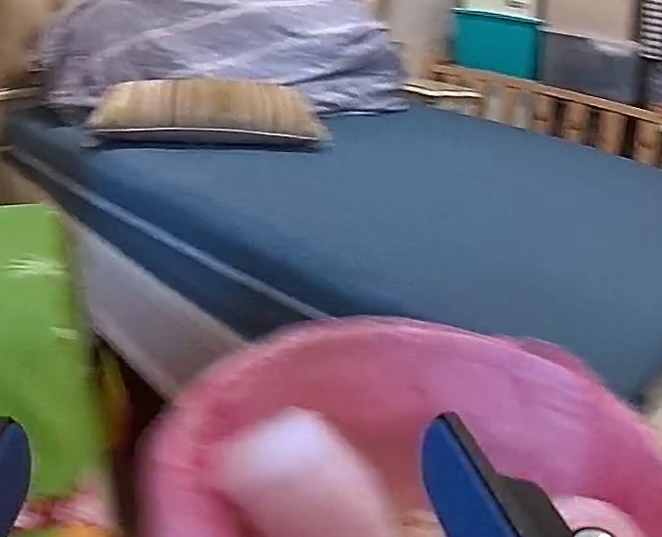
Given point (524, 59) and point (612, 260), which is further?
point (524, 59)

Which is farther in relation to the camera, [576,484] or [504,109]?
[504,109]

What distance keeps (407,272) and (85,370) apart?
1.764ft

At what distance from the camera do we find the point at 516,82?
120.29 inches

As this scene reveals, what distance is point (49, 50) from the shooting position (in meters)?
1.539

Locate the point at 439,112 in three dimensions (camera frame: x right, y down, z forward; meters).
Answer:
(0.433, -0.599, 2.282)

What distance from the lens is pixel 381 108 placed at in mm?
2137

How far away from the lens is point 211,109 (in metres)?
1.326

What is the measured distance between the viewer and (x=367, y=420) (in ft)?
1.128

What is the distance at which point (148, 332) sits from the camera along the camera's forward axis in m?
1.136

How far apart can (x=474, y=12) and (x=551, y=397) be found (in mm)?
3290

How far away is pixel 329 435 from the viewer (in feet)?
0.848

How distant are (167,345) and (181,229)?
228mm

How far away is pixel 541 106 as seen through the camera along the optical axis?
2995mm

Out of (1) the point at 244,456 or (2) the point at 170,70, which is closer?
(1) the point at 244,456

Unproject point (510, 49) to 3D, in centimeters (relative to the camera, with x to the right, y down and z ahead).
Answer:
(100.9, -117.2, 305.9)

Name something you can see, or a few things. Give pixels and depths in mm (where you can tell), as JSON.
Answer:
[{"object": "white foam block", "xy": [308, 498], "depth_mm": 242}, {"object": "blue sheet", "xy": [426, 213], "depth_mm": 1036}, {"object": "pink-lined trash bin", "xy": [413, 496]}]

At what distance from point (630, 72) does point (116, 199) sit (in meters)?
2.519
